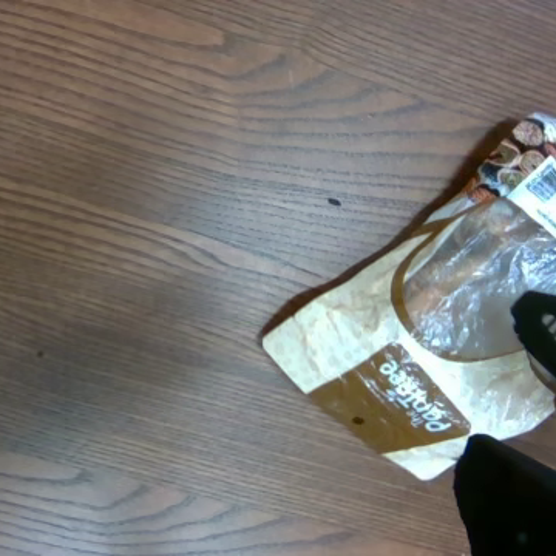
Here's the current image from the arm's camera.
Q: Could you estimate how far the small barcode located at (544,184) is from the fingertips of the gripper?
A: about 28 cm
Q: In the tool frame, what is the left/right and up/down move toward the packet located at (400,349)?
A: 10 cm right / 9 cm down
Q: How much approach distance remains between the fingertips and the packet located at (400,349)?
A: about 17 cm
